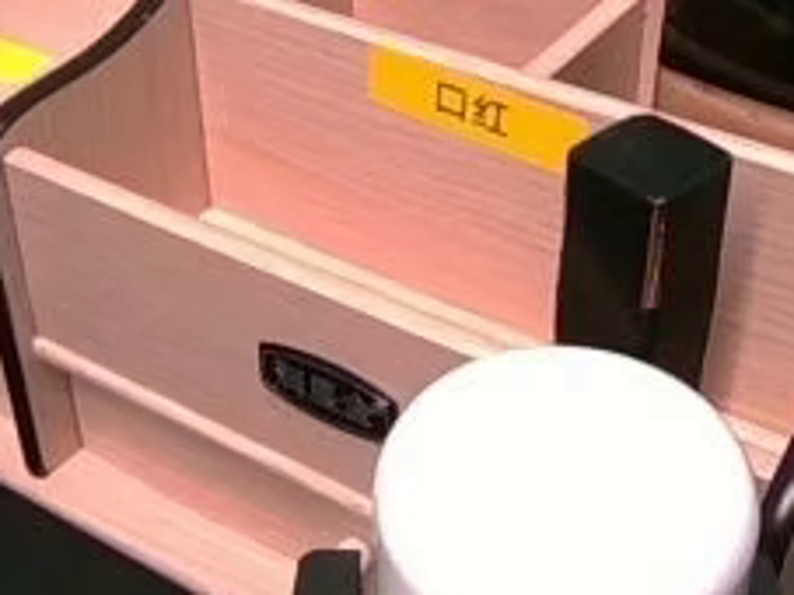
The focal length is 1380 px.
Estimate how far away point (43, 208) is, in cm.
26.6
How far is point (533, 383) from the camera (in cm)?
13.3
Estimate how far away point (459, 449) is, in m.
0.126
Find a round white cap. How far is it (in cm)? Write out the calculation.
Position in the image: (568, 502)
Edges: (376, 570), (750, 570)
Apparent span = 750 - 376 = 374 px
True span ≈ 3.2 cm
Distance from the camera = focal length · true span / apparent span = 1380 · 3.2 / 374 = 11.8 cm
